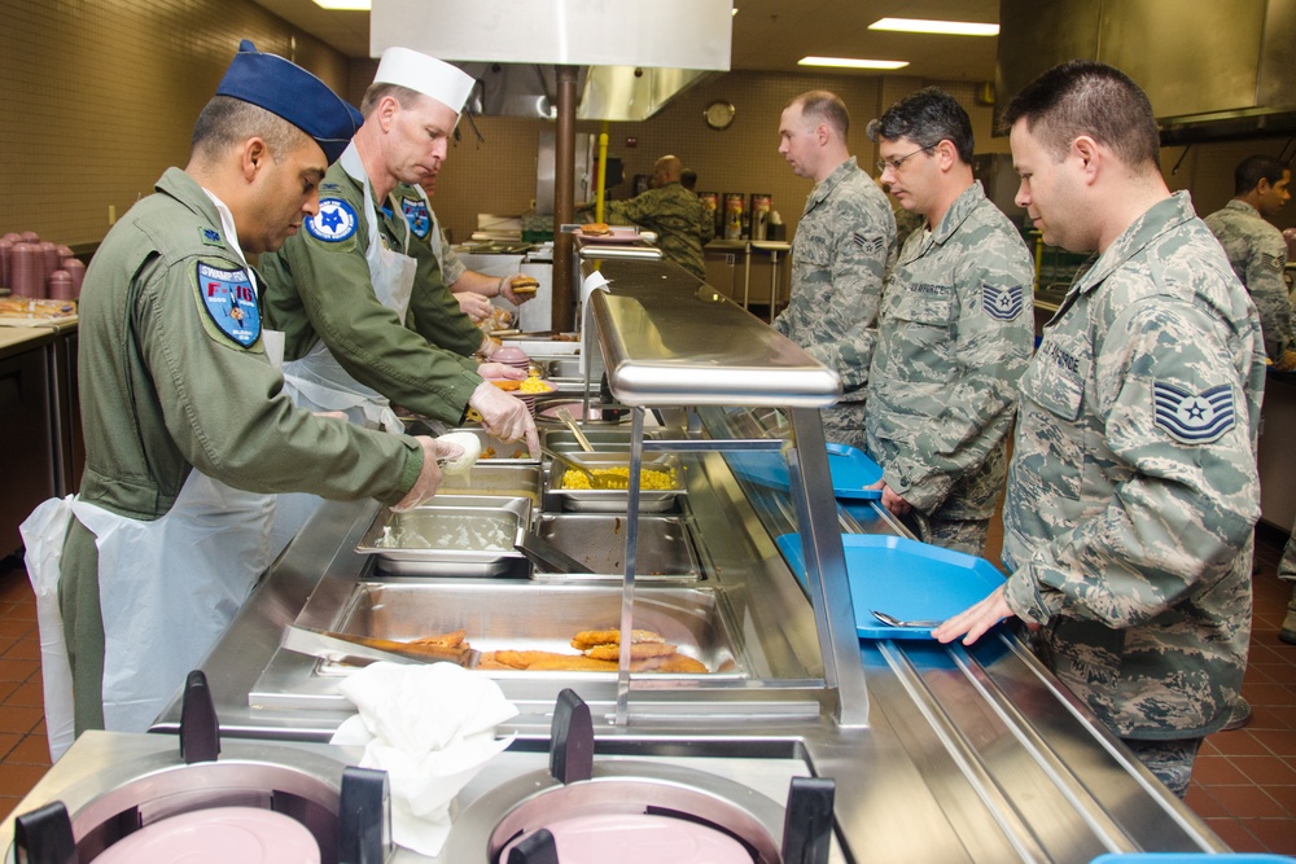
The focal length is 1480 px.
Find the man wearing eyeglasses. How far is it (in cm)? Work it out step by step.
Position in the image: (946, 332)
Edges: (938, 91), (950, 545)
Size in pixels = sqrt((950 - 938)**2 + (545 - 91)**2) = 454 px
Physical size ~ 91.4 cm
Depth = focal length * physical size / size in pixels = 1480 * 91.4 / 454 = 298.0 cm
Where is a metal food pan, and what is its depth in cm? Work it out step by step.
Position in the image: (539, 617)
Edges: (345, 609), (730, 628)
Size in pixels = sqrt((730 - 345)**2 + (628 - 609)**2) = 385 px
Physical size ~ 57.7 cm
Depth = focal length * physical size / size in pixels = 1480 * 57.7 / 385 = 221.8 cm
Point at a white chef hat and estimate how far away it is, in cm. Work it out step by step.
Position in the image: (425, 77)
Edges: (380, 60), (469, 92)
Size in pixels = sqrt((469 - 380)**2 + (92 - 60)**2) = 95 px
Physical size ~ 19.8 cm
Depth = focal length * physical size / size in pixels = 1480 * 19.8 / 95 = 308.5 cm
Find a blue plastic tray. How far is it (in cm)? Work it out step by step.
Position in the image: (902, 580)
Edges: (788, 565), (998, 586)
Size in pixels = sqrt((998 - 788)**2 + (586 - 565)**2) = 211 px
Physical size ~ 31.1 cm
Depth = focal length * physical size / size in pixels = 1480 * 31.1 / 211 = 218.1 cm
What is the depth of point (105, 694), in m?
2.124
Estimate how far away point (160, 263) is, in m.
1.986
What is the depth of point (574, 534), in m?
2.636
